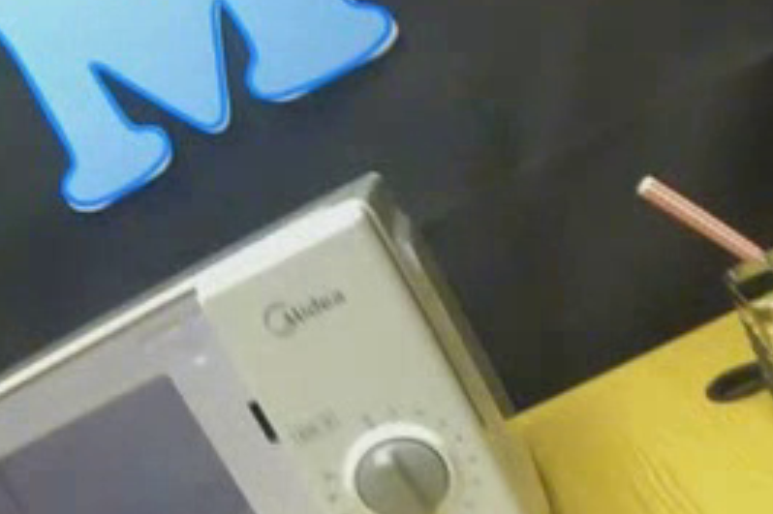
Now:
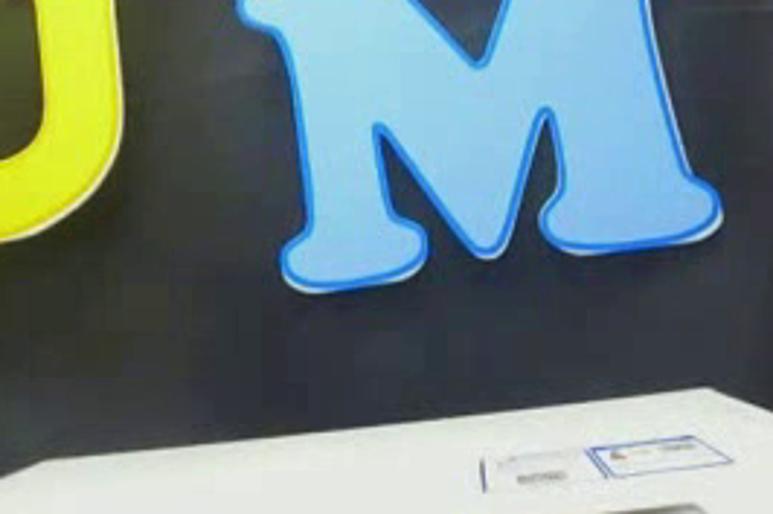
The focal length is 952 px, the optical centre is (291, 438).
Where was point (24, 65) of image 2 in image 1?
out of view
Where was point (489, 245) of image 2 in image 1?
[216, 120]
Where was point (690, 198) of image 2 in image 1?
[364, 21]
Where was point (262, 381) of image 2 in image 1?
[97, 295]
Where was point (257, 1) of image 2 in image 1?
out of view
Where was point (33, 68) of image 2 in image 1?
out of view
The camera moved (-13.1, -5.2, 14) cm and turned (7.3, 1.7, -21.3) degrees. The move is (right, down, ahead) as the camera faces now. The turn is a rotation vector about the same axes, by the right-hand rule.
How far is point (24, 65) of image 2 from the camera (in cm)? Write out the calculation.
Match in image 1: out of view, so can't triangulate
Depth by eye ≈ 71.9 cm
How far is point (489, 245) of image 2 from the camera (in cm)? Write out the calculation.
Match in image 1: (216, 120)
Lens distortion: too large to triangulate
Depth by eye ≈ 65.8 cm
